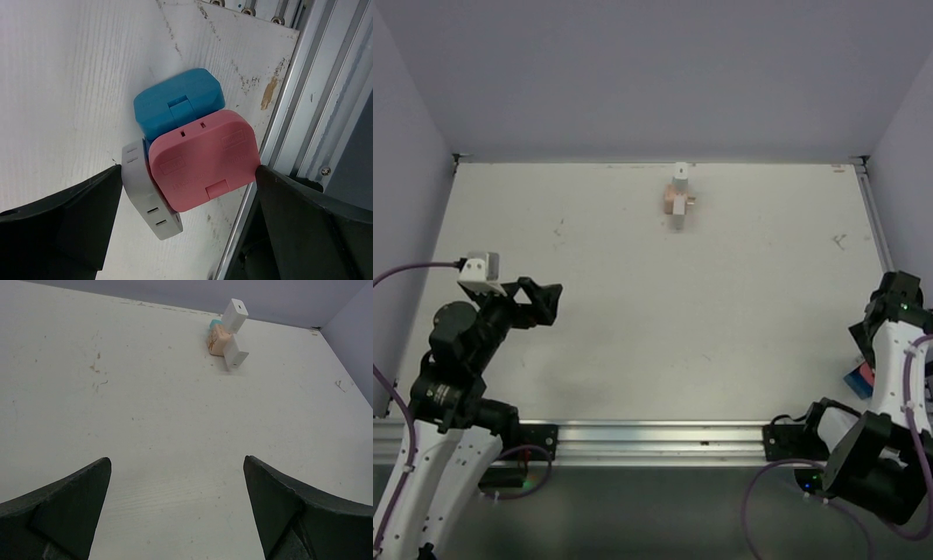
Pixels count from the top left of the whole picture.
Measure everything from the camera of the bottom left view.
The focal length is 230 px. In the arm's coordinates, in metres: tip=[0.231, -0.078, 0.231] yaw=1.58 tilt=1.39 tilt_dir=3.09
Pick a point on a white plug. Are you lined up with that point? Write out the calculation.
White plug: pixel (235, 351)
Where the gripper would land if it went straight down: (134, 514)
Error right in the picture ≈ 0.172 m
Error up in the picture ≈ 0.340 m
Picture right, in the arm's axes = (cos(yaw), sin(yaw)) = (cos(1.58), sin(1.58)) = (-0.009, 1.000)
Picture up, in the arm's axes = (-sin(yaw), cos(yaw)) = (-1.000, -0.009)
Move = error right * picture right + error up * picture up = 0.172 * (-0.009, 1.000) + 0.340 * (-1.000, -0.009) = (-0.342, 0.169) m
New position = tip + move = (0.231, -0.078) + (-0.342, 0.169) = (-0.111, 0.091) m
Length of the move = sqrt((-0.342)^2 + 0.169^2) = 0.381 m
Lined up (within 0.02 m)? 0.381 >= 0.02, so no
